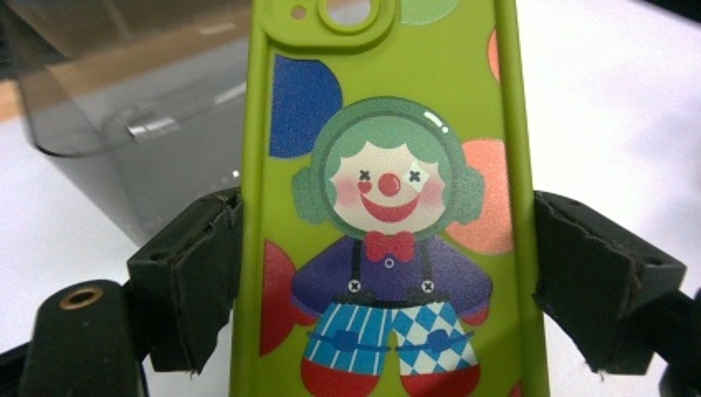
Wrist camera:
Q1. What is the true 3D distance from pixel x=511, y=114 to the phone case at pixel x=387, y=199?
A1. 3.7 cm

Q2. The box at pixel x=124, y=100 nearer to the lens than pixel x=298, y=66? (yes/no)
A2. No

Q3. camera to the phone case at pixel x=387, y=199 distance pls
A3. 8.5 cm

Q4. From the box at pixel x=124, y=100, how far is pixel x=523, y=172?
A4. 31.4 cm

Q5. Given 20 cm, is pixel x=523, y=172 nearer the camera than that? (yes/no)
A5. Yes

